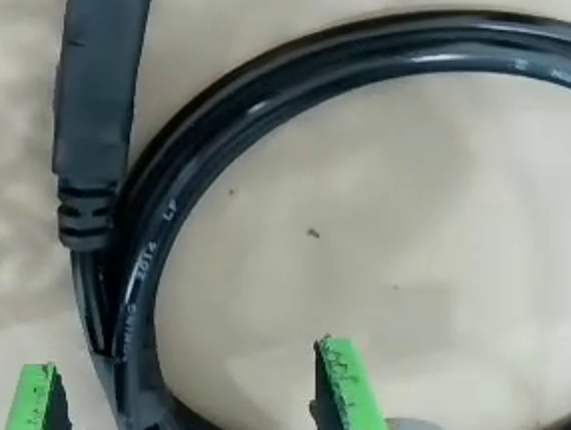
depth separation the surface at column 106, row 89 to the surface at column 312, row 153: 1 inch
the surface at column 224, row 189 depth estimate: 6 inches
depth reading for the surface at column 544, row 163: 6 inches
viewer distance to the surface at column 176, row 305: 6 inches
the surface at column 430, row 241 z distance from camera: 6 inches
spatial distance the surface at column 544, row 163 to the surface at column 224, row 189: 3 inches
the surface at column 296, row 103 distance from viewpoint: 6 inches
